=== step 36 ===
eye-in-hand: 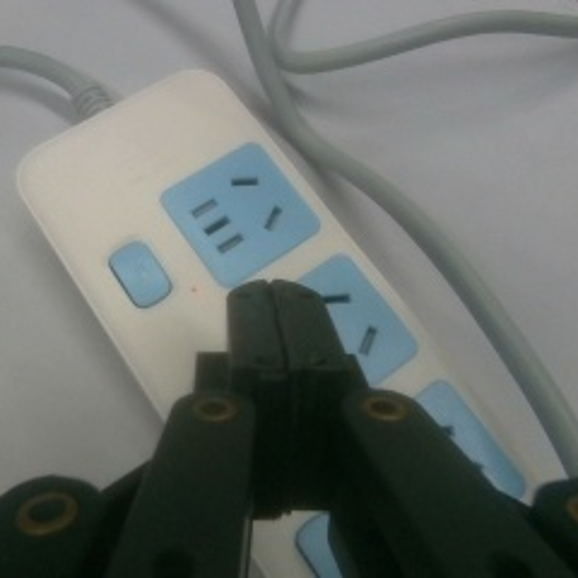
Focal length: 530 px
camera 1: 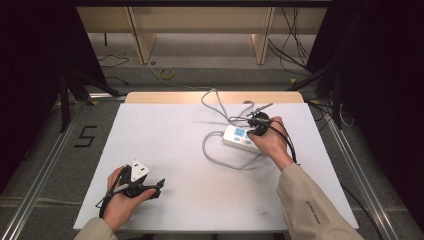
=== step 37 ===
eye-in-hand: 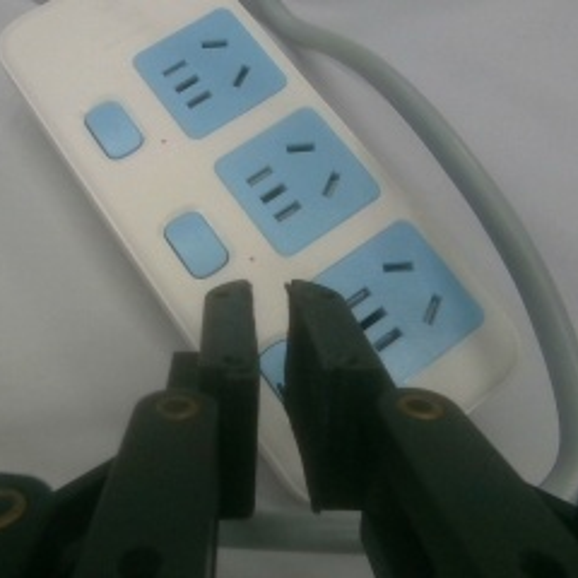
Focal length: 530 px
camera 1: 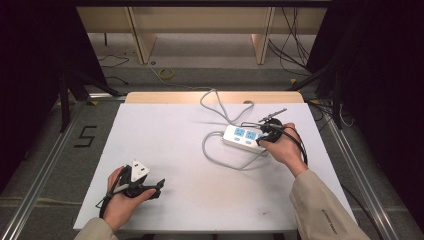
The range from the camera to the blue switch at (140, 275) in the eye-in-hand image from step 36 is 5.5 inches.
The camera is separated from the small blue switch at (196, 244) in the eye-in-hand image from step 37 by 5.4 inches.
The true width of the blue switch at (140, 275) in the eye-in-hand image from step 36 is 0.5 inches.
